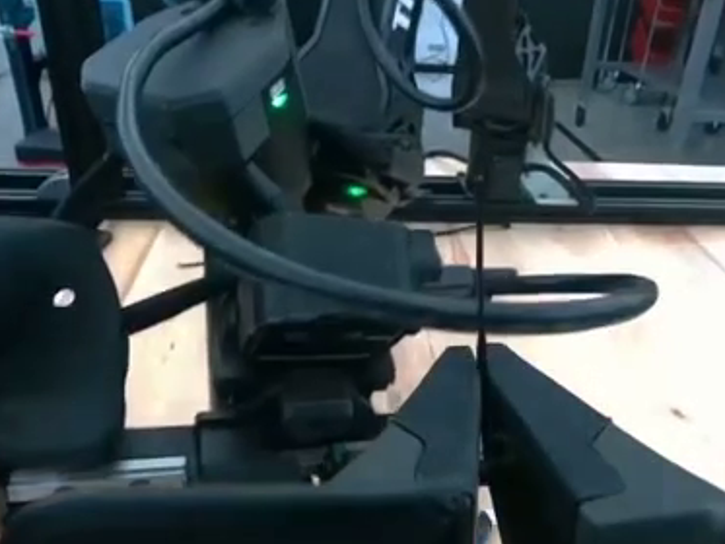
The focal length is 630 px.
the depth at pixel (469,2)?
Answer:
18.1 in.
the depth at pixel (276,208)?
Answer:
9.0 in.
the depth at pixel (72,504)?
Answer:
1.4 in.
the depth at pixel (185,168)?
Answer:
8.2 in.
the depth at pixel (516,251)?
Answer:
21.5 in.
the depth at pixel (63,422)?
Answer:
7.1 in.
